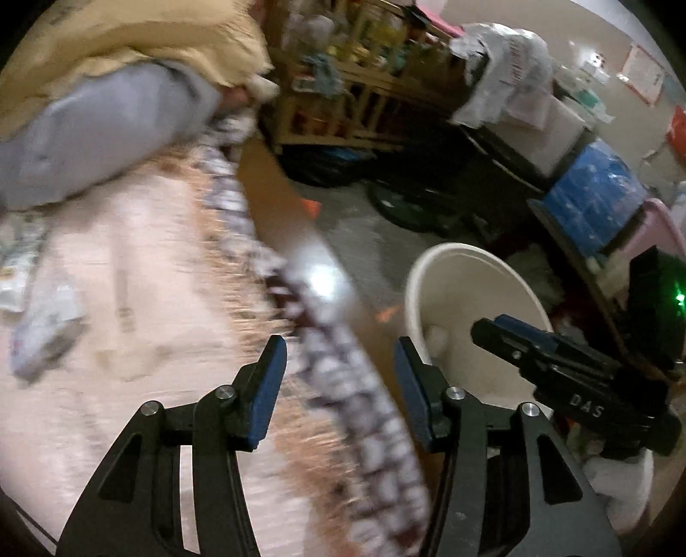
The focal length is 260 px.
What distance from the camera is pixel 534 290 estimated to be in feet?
2.608

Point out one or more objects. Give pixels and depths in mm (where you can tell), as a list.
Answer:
- crumpled wrapper (43, 338)
- bedcover (364, 407): 158 mm

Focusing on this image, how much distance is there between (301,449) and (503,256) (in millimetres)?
1058

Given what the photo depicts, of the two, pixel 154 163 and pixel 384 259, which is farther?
pixel 384 259

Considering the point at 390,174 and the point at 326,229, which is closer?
the point at 326,229

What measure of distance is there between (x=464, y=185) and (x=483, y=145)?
35.3cm

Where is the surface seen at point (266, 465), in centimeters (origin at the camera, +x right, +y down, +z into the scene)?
(-4.4, 11.1, 12.5)

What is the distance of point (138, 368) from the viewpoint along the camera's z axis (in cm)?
13.7

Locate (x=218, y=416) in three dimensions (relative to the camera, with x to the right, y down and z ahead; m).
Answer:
(-0.036, 0.041, 0.065)

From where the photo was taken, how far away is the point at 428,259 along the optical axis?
288 mm

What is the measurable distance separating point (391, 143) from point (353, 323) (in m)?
1.091

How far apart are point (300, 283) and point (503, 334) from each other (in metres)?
0.151

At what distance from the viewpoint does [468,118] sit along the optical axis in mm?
702

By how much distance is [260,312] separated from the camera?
0.188m

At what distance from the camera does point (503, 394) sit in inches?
13.08

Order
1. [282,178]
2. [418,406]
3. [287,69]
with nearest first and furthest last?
[418,406] → [282,178] → [287,69]

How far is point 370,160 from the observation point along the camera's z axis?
1059 mm

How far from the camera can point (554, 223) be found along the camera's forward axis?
666 mm
